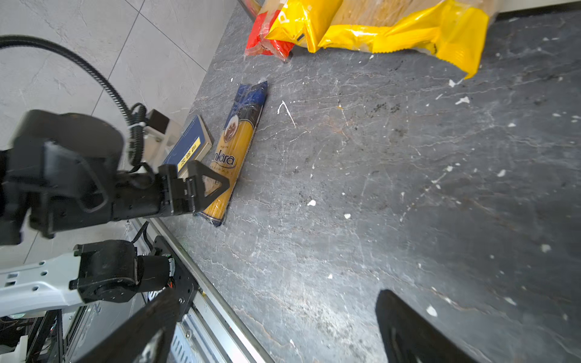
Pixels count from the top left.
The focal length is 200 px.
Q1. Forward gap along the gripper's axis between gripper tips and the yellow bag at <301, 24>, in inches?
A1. 9.0in ahead.

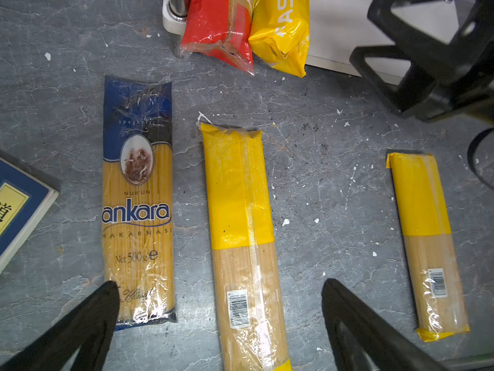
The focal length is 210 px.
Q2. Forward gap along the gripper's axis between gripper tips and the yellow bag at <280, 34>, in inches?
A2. 7.4in ahead.

